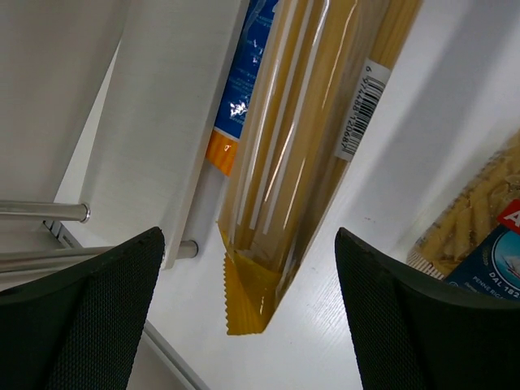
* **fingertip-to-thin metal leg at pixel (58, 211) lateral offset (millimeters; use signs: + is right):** -273
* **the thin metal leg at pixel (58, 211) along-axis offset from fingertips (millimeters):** 178
